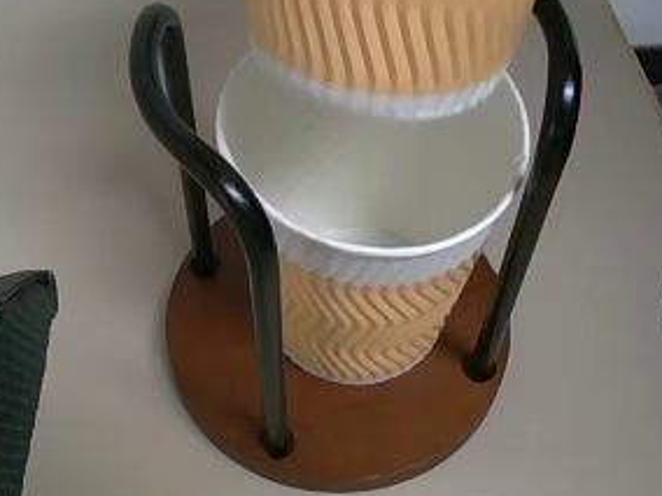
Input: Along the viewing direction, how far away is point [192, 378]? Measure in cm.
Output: ~28 cm
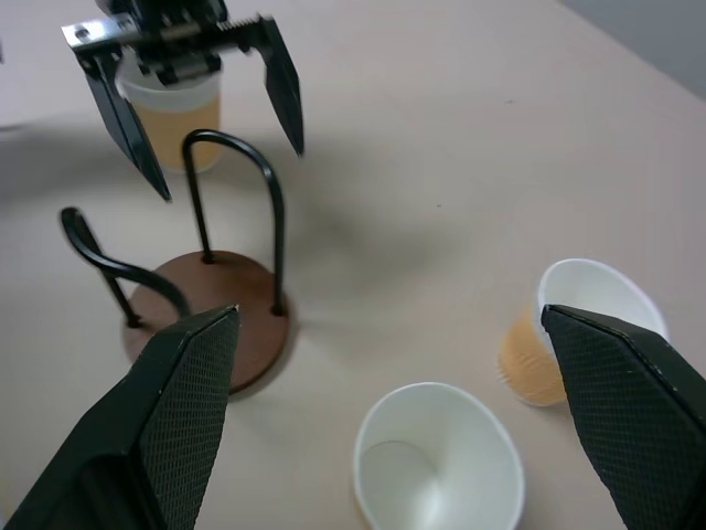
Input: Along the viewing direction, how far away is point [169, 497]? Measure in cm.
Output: ~6 cm
